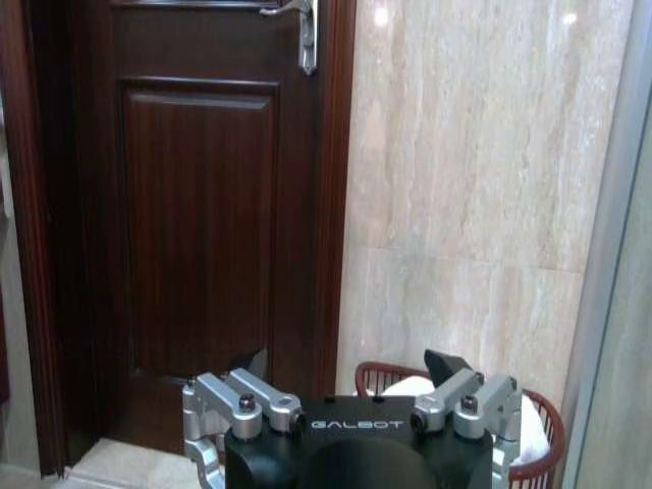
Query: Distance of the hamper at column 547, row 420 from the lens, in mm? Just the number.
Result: 655
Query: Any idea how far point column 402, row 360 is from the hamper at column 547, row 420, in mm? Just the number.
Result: 292
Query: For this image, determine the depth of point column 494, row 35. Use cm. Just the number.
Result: 61.7
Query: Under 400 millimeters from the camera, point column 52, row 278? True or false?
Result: False
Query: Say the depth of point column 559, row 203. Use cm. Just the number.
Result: 63.8
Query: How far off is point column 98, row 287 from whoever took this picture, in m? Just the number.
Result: 0.937
